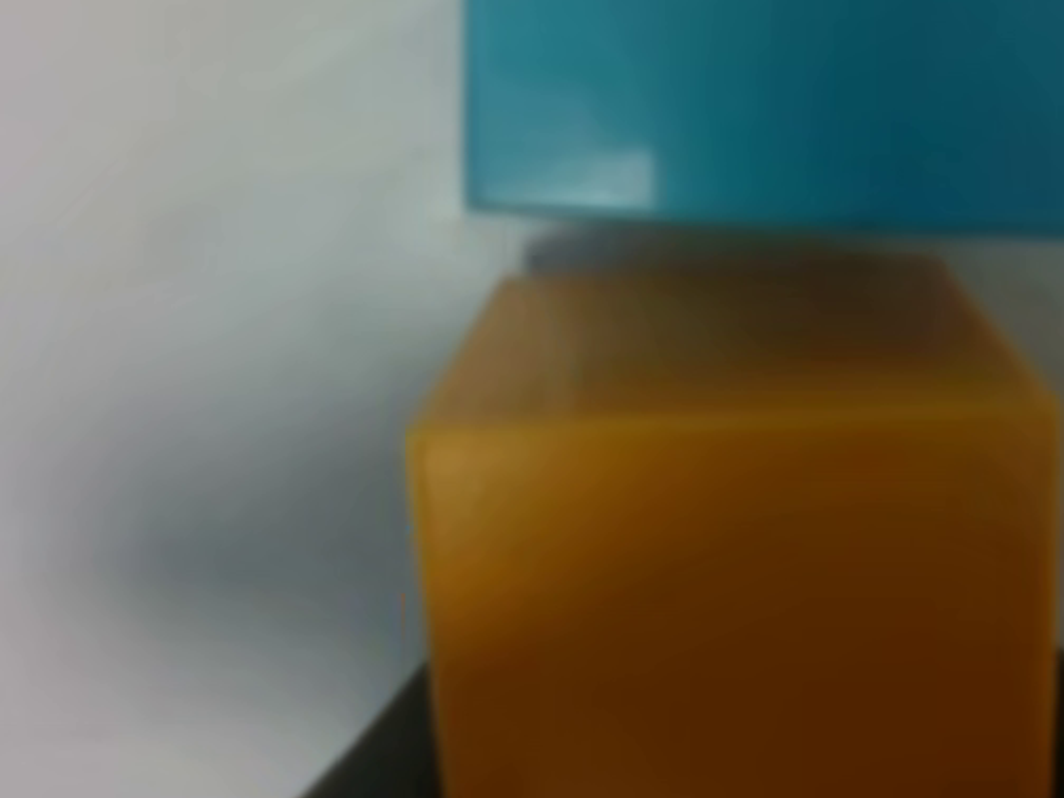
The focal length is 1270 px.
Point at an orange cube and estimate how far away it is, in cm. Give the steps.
Position in the image: (739, 514)
Opposite edges: (421, 561), (1056, 561)
Apparent size = 1056 - 421 = 635 px
Real size ≈ 4.1 cm
Distance = focal length × real size / apparent size = 1270 × 4.1 / 635 = 8.2 cm
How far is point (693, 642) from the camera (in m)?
0.084
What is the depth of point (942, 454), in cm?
8.1
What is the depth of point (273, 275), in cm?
11.7
